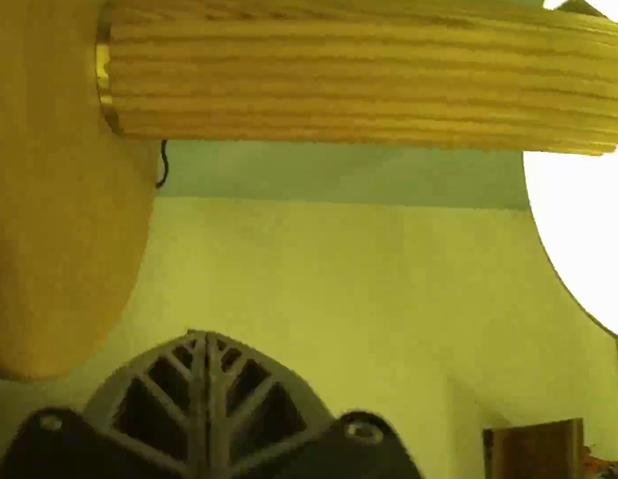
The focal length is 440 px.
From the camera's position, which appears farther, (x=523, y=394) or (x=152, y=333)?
(x=523, y=394)

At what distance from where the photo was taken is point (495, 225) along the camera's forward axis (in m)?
1.337

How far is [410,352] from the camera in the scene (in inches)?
44.80

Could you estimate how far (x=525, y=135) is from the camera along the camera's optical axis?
0.350 m

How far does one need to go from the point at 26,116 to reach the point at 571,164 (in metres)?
0.593

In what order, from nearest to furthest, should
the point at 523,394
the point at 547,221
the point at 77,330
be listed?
the point at 77,330 < the point at 547,221 < the point at 523,394

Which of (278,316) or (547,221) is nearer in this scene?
(547,221)

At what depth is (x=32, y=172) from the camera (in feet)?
0.676

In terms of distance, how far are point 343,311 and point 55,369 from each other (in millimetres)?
951

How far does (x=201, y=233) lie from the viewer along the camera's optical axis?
119.4 cm

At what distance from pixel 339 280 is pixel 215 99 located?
0.928m

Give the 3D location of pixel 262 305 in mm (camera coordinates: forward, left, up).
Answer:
(1128, 111, -172)

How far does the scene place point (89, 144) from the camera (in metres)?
0.286

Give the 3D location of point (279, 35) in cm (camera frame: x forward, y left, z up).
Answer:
(29.1, 1.7, 14.0)

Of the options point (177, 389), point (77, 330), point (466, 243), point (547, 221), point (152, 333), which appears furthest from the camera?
point (466, 243)

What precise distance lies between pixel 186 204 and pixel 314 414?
3.923 feet

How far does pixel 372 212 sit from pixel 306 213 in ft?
0.621

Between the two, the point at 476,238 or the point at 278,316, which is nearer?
the point at 278,316

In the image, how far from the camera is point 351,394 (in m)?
1.068

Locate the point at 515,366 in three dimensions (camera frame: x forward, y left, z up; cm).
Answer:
(116.2, -53.1, -32.1)

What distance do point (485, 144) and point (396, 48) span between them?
0.370 ft

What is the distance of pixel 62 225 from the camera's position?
0.247m

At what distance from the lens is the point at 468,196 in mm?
1284
